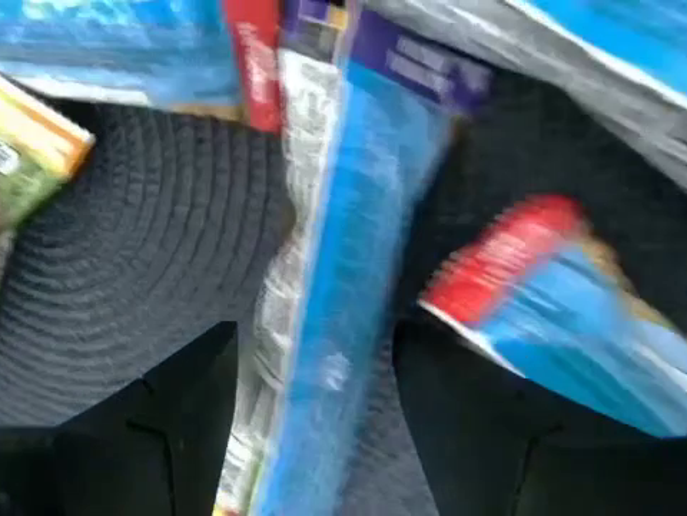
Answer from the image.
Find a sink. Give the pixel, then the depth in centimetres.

I can't answer that: there isn't a sink in the photo.

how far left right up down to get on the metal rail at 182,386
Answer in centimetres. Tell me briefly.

No metal rail in view, so I can't say.

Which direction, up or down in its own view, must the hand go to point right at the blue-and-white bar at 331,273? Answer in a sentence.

Judging by the wrist camera, the tool tip reaches alignment with the blue-and-white bar at 331,273 by moving up.

